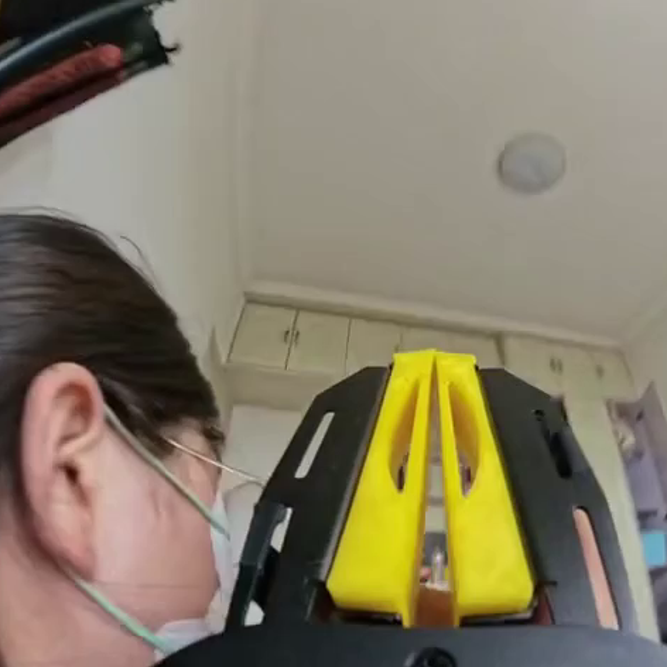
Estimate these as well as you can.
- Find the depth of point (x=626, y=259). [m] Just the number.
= 3.171
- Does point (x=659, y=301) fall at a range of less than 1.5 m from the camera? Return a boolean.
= False
